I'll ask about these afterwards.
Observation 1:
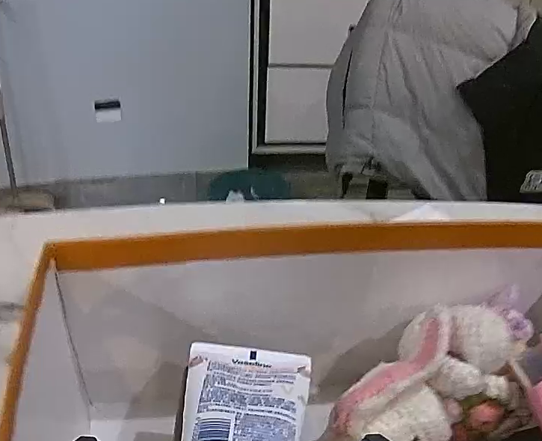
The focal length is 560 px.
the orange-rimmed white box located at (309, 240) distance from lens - 263 mm
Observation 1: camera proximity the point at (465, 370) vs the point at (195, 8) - the point at (465, 370)
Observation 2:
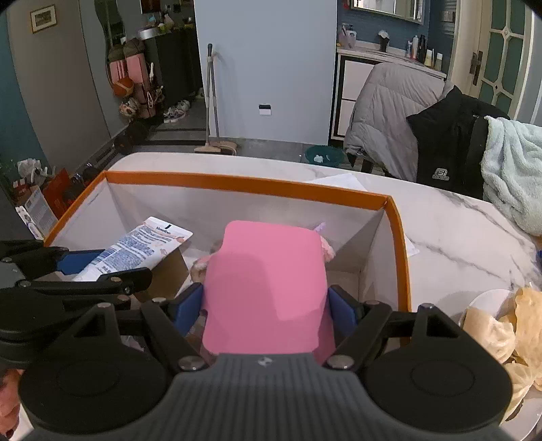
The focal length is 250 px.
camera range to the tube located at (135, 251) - 192 mm
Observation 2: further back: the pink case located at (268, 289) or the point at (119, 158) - the point at (119, 158)
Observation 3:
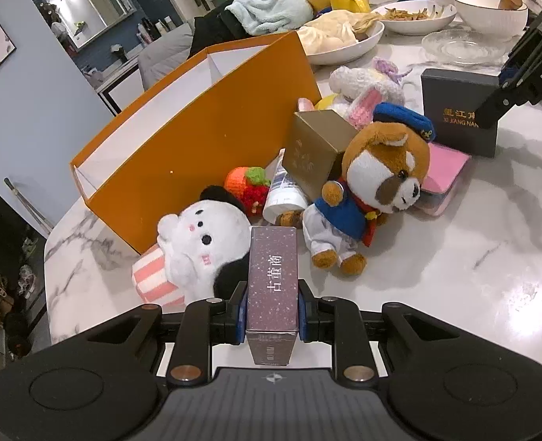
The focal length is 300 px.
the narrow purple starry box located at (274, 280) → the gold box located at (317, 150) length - 109 mm
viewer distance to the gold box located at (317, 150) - 193 mm
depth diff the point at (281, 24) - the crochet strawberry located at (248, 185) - 417 mm
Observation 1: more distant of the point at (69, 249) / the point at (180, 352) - the point at (180, 352)
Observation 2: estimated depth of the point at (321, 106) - 1574 mm
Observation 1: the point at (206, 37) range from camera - 1712 mm
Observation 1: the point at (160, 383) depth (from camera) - 294 mm
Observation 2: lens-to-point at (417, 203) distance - 357 mm
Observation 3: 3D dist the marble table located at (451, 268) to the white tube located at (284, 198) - 137 mm
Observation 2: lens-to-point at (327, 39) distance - 1215 mm
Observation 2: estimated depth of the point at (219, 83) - 1556 mm
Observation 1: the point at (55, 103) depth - 1726 mm
